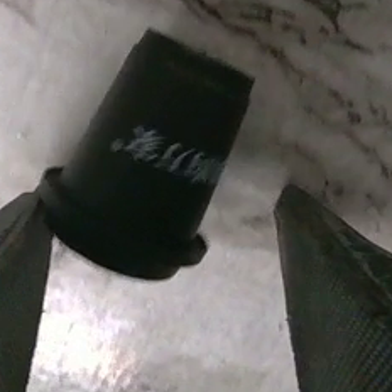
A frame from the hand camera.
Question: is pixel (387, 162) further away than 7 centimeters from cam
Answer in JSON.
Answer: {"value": true}

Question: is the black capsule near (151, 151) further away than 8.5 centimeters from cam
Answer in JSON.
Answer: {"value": true}

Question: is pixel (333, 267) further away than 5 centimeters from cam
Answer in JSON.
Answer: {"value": true}

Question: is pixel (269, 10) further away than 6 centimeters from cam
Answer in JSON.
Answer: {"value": true}

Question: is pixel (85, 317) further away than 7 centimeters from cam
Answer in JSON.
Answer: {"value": true}

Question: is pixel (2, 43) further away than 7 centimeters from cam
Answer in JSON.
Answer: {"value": true}

